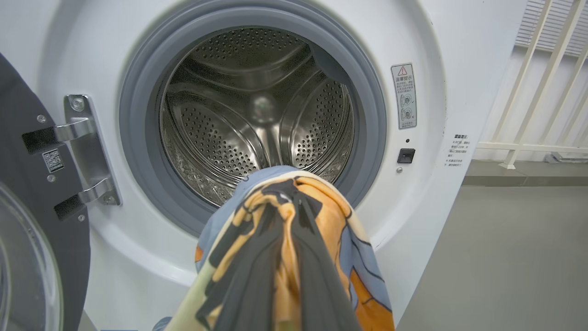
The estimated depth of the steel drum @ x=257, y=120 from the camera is 59 cm.
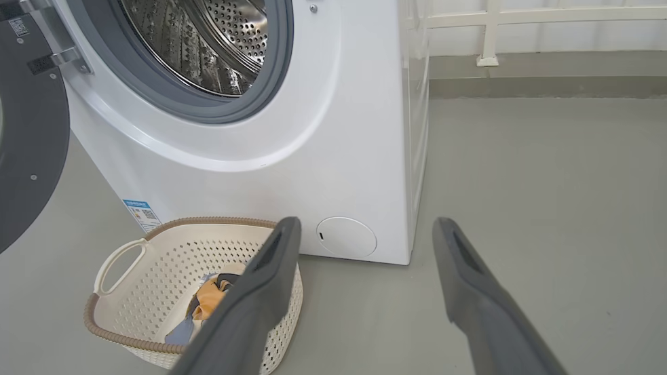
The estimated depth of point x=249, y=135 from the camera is 51 cm.
